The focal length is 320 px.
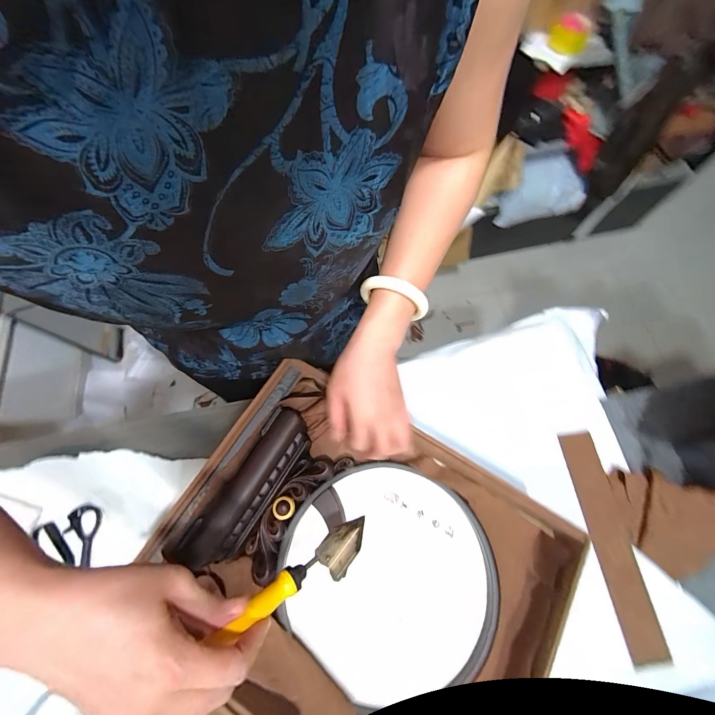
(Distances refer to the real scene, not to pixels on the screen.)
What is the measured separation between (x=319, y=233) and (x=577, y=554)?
0.465 m

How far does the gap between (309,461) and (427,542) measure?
0.646ft

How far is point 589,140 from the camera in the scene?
3.521ft

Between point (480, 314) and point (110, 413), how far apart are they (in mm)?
1717

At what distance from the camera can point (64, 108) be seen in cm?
11.7

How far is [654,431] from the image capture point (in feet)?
1.830

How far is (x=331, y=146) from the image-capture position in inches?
6.74

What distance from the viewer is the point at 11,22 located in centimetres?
9.4

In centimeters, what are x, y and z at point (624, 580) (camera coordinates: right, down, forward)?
(40.9, 34.2, 49.0)

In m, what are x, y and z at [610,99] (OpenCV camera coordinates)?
(0.701, -0.715, 0.886)

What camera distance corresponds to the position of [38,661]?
18.0 cm

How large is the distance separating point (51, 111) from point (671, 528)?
2.634ft

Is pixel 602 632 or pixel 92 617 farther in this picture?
pixel 602 632

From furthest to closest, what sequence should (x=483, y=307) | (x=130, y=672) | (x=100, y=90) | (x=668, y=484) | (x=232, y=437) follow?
(x=483, y=307) → (x=668, y=484) → (x=232, y=437) → (x=130, y=672) → (x=100, y=90)

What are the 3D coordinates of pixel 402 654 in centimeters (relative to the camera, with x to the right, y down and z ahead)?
(5.7, 37.5, 40.4)

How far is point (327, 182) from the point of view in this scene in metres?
0.186

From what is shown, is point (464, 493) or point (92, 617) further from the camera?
point (464, 493)

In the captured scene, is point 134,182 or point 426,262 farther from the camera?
point 426,262

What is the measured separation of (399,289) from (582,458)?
18.68 inches

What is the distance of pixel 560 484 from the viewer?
55.5 cm

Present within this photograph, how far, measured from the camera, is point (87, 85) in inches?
4.46

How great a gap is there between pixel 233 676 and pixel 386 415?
0.242 m

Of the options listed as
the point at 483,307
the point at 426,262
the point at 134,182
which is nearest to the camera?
the point at 134,182
